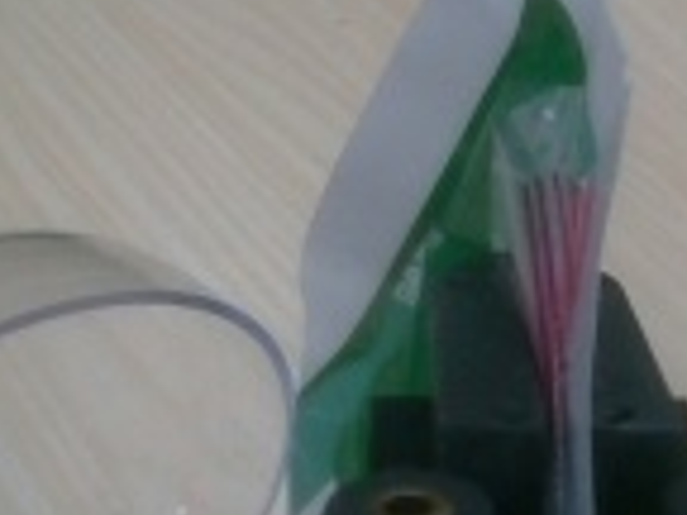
nearer to lens (pixel (x=197, y=11) / pixel (x=460, y=455)): Pixel (x=460, y=455)
farther item, pixel (x=369, y=507) vs pixel (x=274, y=278): Pixel (x=274, y=278)
depth at pixel (x=112, y=436): 30 centimetres
sensor-to-pixel (x=54, y=221) distance: 34 centimetres
pixel (x=78, y=21) depth from viewpoint: 39 centimetres
